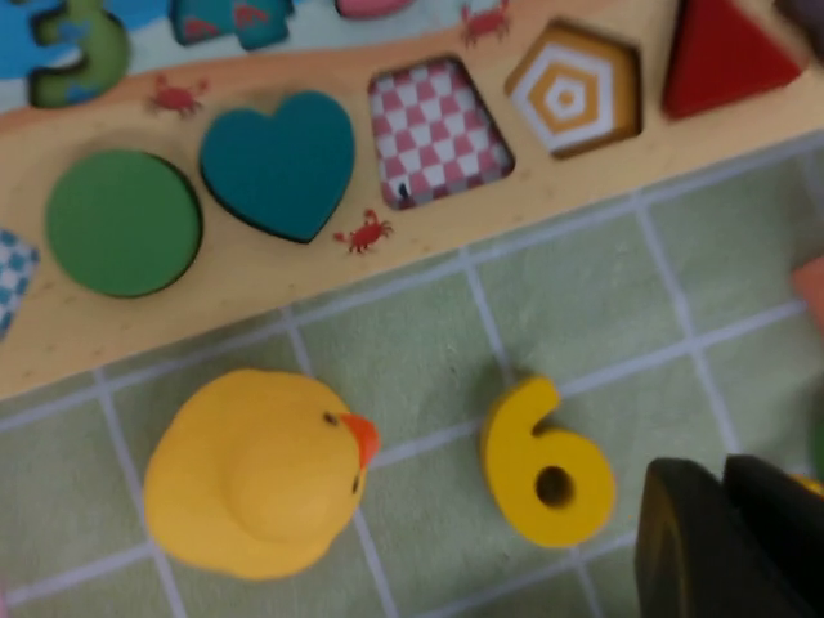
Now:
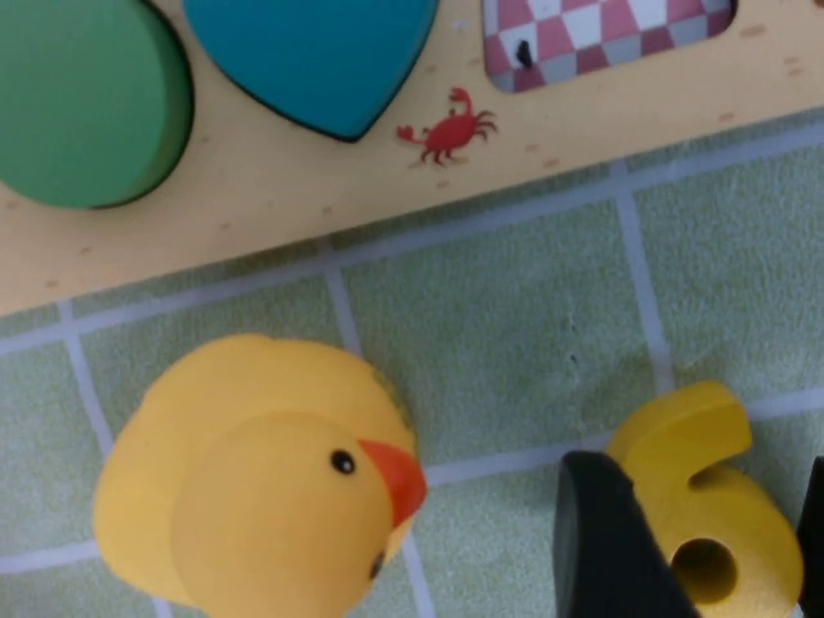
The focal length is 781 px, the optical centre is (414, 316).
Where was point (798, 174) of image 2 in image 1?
[562, 249]
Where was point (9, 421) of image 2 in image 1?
[51, 465]
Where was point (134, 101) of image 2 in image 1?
[166, 225]
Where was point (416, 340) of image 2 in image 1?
[352, 369]
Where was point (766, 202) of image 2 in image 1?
[548, 266]
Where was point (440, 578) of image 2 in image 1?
[383, 537]
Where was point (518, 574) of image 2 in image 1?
[435, 525]
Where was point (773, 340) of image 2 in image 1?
[566, 346]
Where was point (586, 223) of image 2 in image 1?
[449, 285]
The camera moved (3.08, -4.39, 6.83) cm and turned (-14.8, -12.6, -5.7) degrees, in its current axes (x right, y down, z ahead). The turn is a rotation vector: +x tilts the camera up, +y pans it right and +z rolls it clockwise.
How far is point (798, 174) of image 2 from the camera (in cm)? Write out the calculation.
Same point in image 1: (562, 249)
Lens distortion: small
With the camera's turn undone = (562, 249) rotated by (14.8, 12.6, 5.7) degrees = (784, 50)
Shift in y = 50 - 174 = -124 px
Pixels from centre = 50 - 316 = -266 px
Depth = (focal length * move down - pixels from centre * move ahead) / shift = (781 * (-4.39) - (-266) * 6.83) / (-124) = (-3428.59 - (-1816.78)) / (-124) = -1611.81 / (-124) = 13.0 cm
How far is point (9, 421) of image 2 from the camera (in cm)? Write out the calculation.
Same point in image 1: (51, 465)
Lens distortion: small
With the camera's turn undone = (51, 465) rotated by (14.8, 12.6, 5.7) degrees = (244, 232)
Shift in x = 244 - 9 = 235 px
Pixels from centre = 244 - 414 = -170 px
Depth = (focal length * move right - pixels from centre * move ahead) / shift = (781 * 3.08 - (-170) * 6.83) / 235 = (2405.48 - (-1161.1)) / 235 = 3566.58 / 235 = 15.2 cm
